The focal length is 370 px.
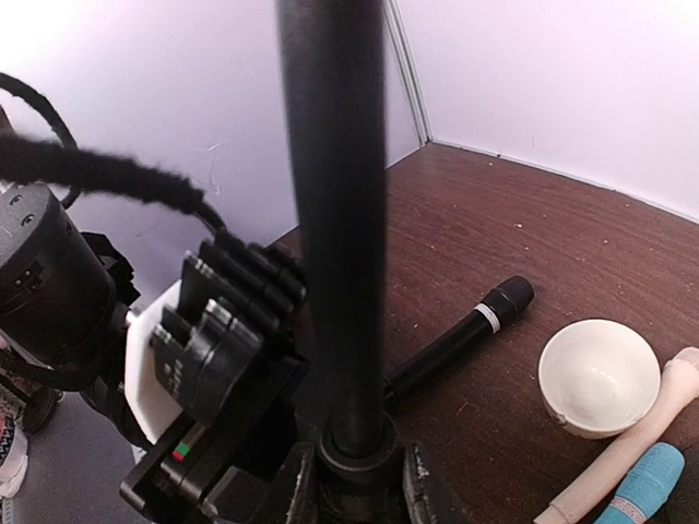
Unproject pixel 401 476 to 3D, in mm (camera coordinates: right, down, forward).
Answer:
(11, 51, 77)

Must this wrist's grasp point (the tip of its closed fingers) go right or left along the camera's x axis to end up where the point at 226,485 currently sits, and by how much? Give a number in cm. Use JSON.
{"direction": "left", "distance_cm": 4.3}

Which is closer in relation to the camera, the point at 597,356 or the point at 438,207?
the point at 597,356

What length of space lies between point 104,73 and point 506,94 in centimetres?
73.3

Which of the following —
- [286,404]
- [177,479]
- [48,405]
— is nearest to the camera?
[177,479]

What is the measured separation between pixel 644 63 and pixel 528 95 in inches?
9.53

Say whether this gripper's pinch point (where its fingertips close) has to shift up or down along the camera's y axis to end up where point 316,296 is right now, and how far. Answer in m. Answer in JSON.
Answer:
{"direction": "up", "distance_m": 0.049}

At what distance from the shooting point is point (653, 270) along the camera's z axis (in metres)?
0.384

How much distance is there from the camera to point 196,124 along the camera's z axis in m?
0.603

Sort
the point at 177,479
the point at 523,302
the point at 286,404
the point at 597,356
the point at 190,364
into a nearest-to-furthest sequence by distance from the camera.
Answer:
the point at 190,364
the point at 177,479
the point at 286,404
the point at 597,356
the point at 523,302

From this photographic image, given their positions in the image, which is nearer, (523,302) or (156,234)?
(523,302)

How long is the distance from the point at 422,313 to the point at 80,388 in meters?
0.395

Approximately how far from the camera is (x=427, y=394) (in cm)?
37.8

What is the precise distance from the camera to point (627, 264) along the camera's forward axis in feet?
1.333

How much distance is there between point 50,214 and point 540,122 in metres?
0.722

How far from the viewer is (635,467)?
0.697ft

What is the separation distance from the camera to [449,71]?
71.1cm

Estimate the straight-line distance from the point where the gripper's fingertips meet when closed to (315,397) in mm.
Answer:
46

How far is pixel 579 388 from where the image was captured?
0.308m

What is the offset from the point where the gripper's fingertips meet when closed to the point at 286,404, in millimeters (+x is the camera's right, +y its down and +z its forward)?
(-27, 0, 38)

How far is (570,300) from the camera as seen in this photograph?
1.321 ft

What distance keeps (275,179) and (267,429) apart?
2.166 ft

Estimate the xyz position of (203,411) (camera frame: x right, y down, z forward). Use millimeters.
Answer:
(-35, 35, 76)

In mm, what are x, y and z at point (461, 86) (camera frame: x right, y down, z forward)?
(227, -369, 711)

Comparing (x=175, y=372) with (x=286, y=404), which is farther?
(x=286, y=404)

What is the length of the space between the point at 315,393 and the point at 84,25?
669 millimetres

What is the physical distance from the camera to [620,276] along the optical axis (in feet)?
1.304
